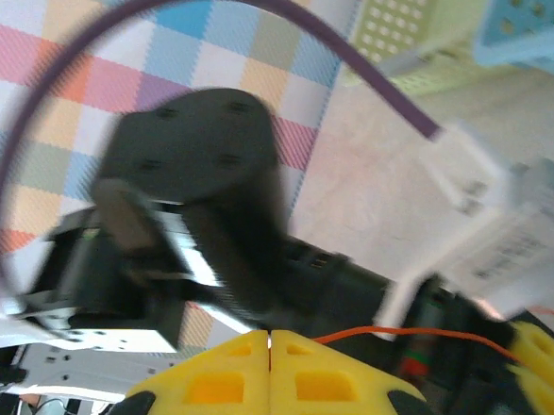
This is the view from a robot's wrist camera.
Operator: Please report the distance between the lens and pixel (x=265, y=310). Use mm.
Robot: 163 millimetres
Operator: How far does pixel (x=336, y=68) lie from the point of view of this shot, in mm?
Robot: 725 millimetres
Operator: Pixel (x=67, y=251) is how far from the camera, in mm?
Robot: 205 millimetres
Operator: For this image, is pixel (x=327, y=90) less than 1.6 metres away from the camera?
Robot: yes
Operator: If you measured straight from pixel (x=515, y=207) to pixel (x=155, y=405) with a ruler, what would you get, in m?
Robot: 0.102 metres
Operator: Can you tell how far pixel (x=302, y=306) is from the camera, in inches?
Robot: 6.3 inches
